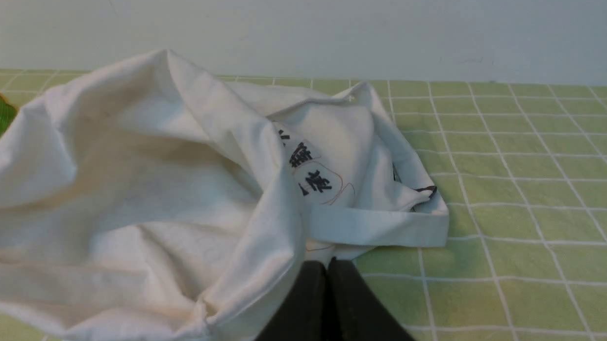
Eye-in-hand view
Which one is farther, camera-wise: the spot at <312, 96> or the spot at <162, 73>?

The spot at <312, 96>

How far off is the point at <137, 190> from whoever took this picture? No need to be exact.

33 cm

In this image, which is closer: the point at <377, 230> or the spot at <349, 146>?

The point at <377, 230>

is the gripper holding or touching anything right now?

it doesn't look like it's gripping anything, though its dark tip is right by the white fabric.

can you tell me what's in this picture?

a crumpled piece of white fabric with some dark printing lies on a green surface with a pale grid pattern, and a dark gripper shows at the bottom edge.

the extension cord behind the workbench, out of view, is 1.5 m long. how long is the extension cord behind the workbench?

1.5 m

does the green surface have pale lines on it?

yes, it does

Compute the norm of the vector from the spot at <394, 259> to the point at <137, 190>. No need to be exact.

21 cm

